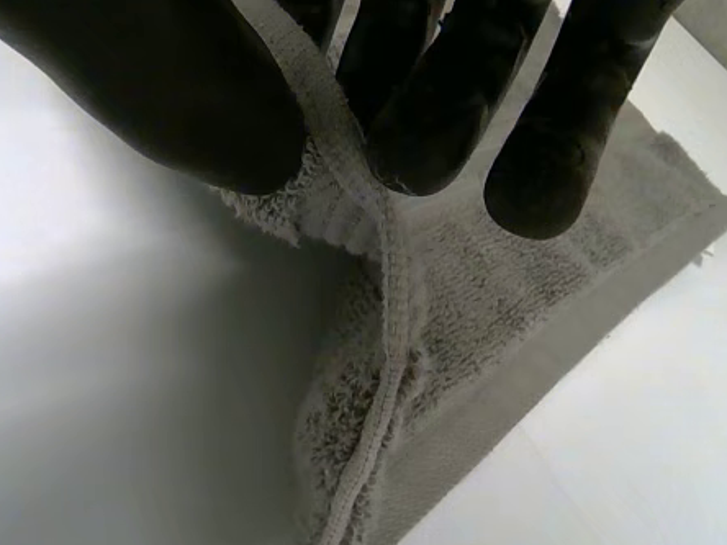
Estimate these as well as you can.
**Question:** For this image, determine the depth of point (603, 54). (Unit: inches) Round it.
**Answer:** 5 in.

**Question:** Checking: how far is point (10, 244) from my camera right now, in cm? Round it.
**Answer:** 16 cm.

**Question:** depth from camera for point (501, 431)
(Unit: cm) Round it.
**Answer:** 21 cm.

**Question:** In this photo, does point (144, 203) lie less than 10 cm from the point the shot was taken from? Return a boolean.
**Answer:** False

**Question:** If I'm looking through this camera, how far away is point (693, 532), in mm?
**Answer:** 231 mm.

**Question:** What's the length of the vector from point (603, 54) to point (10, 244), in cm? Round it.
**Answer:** 14 cm.

